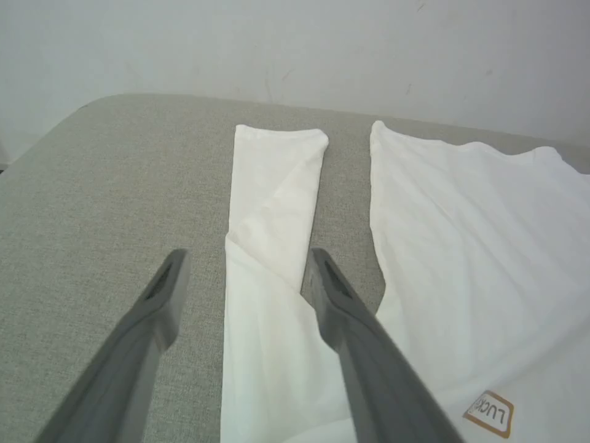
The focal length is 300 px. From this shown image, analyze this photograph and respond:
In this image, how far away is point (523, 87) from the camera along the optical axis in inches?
22.34

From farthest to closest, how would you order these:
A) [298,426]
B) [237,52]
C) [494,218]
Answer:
[237,52]
[494,218]
[298,426]

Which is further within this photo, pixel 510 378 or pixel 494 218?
pixel 494 218

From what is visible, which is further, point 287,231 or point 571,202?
point 571,202

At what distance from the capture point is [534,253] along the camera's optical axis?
268 millimetres

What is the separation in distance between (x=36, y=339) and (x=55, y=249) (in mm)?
79

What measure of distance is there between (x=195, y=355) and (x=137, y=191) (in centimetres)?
17.4

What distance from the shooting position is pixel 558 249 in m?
0.28

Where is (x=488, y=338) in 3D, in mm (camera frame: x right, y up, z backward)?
(130, -79, -217)

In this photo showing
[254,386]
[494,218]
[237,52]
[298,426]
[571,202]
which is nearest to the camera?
[298,426]

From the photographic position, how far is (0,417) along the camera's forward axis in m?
0.15

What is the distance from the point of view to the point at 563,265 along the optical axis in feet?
0.86

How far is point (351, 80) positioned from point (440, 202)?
37.1cm

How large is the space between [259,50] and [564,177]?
0.48 metres

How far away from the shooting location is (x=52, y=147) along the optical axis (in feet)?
1.09

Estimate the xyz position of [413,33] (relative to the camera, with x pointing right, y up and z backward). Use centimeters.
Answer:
(19.8, 31.3, -51.1)

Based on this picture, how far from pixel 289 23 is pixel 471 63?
32.3 cm

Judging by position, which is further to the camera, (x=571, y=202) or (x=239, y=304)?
(x=571, y=202)

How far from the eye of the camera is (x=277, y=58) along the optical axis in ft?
1.80

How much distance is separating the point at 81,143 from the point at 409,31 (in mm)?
532

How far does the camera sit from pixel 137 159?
31.7 centimetres

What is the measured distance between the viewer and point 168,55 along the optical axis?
547 mm

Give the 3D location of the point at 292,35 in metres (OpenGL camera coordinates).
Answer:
(-0.004, 0.325, -0.519)
